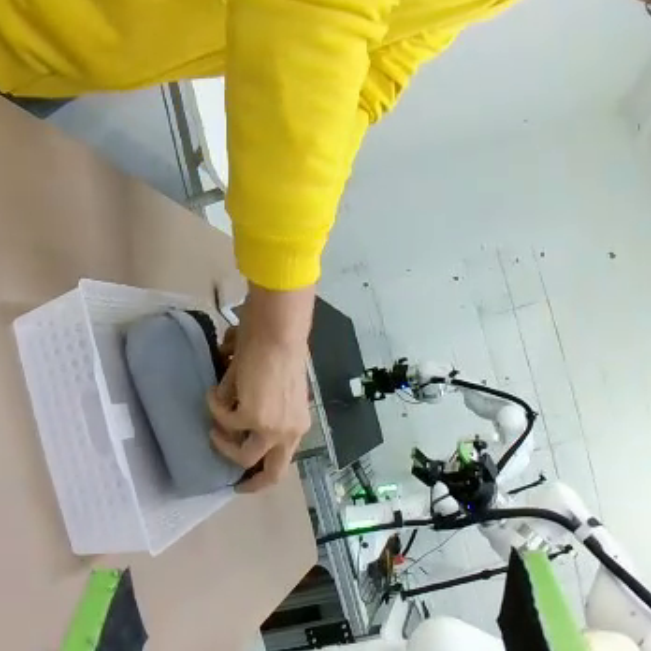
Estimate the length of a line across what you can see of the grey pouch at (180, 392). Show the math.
Real size ≈ 18.1 cm
Edges: (163, 314), (203, 493)
Size in pixels = √((203 - 163)² + (493 - 314)²) = 183 px
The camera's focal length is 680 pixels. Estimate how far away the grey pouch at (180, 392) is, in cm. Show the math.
Depth = focal length × real size / size in pixels = 680 × 18.1 / 183 = 67.3 cm
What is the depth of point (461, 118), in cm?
318.2
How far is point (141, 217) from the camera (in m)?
0.818
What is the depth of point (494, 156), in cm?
342.6
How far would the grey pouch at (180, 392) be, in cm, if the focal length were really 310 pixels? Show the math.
Depth = focal length × real size / size in pixels = 310 × 18.1 / 183 = 30.7 cm
